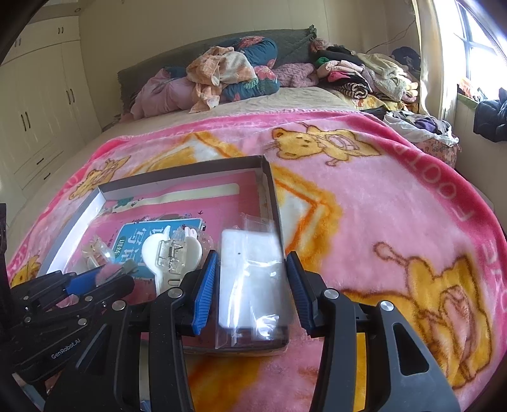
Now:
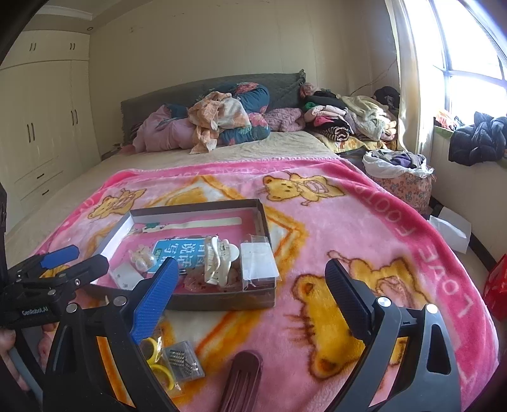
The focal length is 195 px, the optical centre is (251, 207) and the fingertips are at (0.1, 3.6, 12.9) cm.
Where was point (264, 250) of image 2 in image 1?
[263, 253]
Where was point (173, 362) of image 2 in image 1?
out of view
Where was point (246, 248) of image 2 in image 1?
[233, 245]
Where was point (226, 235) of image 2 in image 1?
[214, 212]
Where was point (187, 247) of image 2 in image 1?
[156, 234]
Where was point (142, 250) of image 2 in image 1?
[95, 245]
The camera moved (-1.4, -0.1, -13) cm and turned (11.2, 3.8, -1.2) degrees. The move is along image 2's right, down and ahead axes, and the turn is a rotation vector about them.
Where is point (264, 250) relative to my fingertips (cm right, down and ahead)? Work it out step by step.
Same point in image 1: (263, 253)
Lens distortion: small
Without the rotation = (263, 253) rotated by (-11.2, -3.8, 1.2) degrees = (249, 296)
Parallax in y = 296 - 250 = 46 px
Pixels from centre = 296 - 207 = 89 px
Depth = (focal length × move down - pixels from centre × move ahead) / parallax = (195 × (-0.1) - 89 × (-13)) / 46 = (-19.5 - (-1157)) / 46 = 1137.5 / 46 = 24.7 cm
Right of the camera = (x - centre x) × depth / focal length = (264 - 251) × 24.7 / 195 = 1.6 cm
Down from the camera = (y - centre y) × depth / focal length = (250 - 207) × 24.7 / 195 = 5.4 cm
Offset = (right, down, depth) - fingertips = (1.6, 5.4, 24.7) - (0.1, 3.6, 12.9) = (1.5, 1.8, 11.8) cm
Would closing now pinch that exact spot? no
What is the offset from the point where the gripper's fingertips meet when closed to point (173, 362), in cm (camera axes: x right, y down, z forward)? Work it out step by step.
Same point in image 1: out of view, so can't triangulate
Depth ≈ 13.8 cm
Right of the camera ≈ -7.9 cm
Down from the camera ≈ 15.6 cm
Offset = (right, down, depth) - fingertips = (-7.9, 15.6, 13.8) - (0.1, 3.6, 12.9) = (-8.0, 12.0, 0.9) cm
Would closing now pinch that exact spot? no
